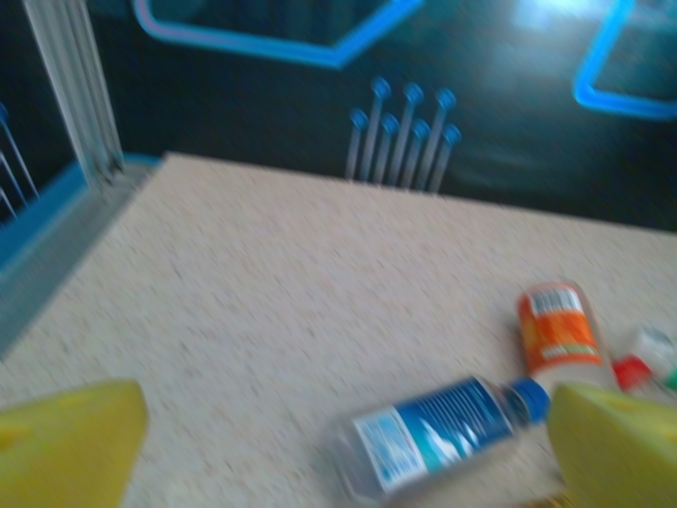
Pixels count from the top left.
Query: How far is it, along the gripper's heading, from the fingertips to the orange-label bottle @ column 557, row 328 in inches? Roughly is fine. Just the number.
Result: 8
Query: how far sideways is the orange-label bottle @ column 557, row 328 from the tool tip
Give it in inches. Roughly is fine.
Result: right by 7
